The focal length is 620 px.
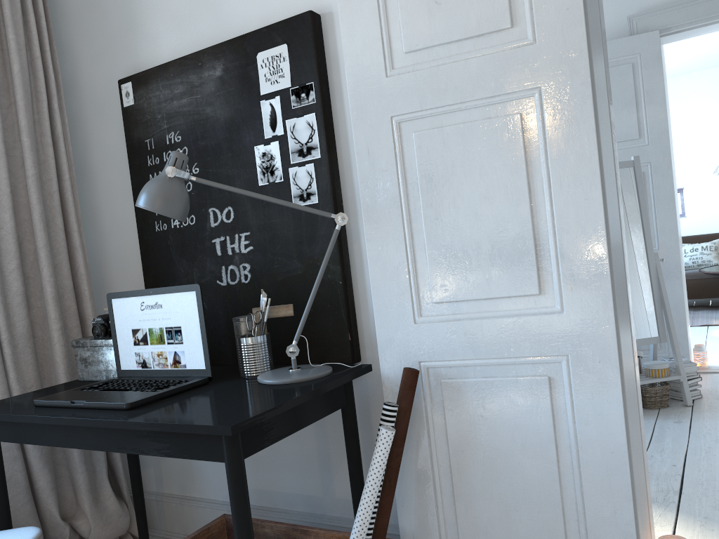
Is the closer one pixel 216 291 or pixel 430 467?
pixel 430 467

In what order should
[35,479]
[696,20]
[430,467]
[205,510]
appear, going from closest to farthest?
[430,467] → [35,479] → [205,510] → [696,20]

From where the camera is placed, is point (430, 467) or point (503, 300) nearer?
point (503, 300)

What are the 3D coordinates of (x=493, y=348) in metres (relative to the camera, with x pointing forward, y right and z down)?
(1.75, 0.38, 0.19)

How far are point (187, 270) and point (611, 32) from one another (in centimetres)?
357

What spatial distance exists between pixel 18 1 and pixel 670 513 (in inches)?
127

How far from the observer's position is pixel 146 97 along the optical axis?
2.42 meters

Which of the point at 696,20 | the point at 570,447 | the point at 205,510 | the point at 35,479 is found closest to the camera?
the point at 570,447

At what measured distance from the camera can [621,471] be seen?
5.42 feet

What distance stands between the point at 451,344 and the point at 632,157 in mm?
2608

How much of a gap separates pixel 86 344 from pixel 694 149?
302 inches

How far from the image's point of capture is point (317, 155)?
80.9 inches

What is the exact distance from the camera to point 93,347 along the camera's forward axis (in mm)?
2242

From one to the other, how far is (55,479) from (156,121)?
4.69 feet

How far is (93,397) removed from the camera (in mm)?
1816

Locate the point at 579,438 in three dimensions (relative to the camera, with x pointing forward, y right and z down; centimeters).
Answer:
(168, 60, 43)

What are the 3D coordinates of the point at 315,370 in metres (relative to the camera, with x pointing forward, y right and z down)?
(1.86, -0.13, 0.27)

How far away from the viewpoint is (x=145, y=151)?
2453 millimetres

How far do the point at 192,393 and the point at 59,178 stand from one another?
132 centimetres

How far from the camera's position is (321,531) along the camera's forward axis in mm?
1886

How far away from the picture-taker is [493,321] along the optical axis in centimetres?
174

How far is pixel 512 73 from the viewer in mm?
1666
